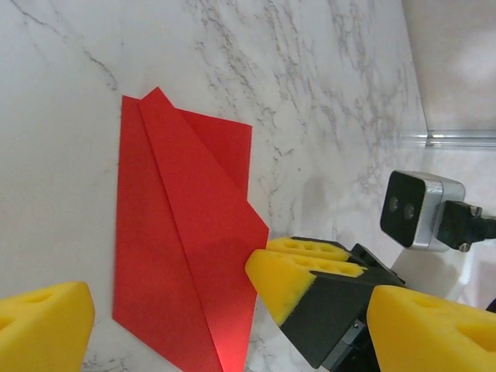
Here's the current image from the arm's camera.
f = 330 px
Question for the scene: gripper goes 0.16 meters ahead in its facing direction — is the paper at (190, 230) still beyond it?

Nope.

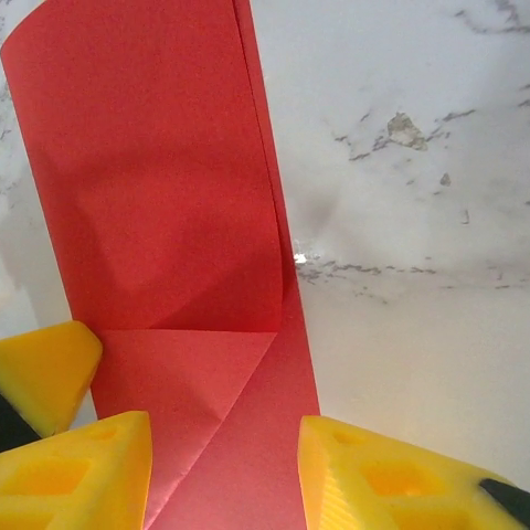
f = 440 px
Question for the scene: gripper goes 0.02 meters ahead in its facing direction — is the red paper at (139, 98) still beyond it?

Yep.

